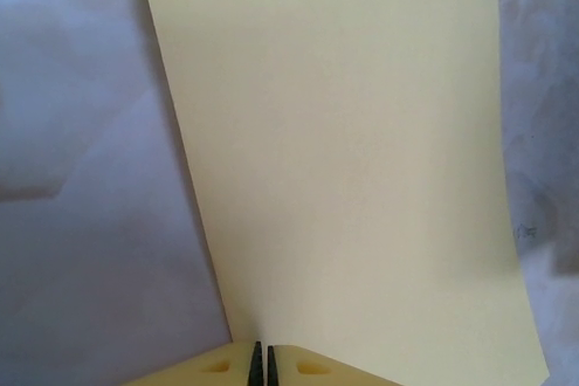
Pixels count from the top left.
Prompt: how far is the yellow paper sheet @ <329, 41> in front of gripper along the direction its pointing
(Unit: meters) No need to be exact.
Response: About 0.03 m, forward only.

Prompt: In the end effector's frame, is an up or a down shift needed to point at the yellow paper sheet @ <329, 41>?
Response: It's up.

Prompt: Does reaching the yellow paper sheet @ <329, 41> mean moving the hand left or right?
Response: Right, I think.

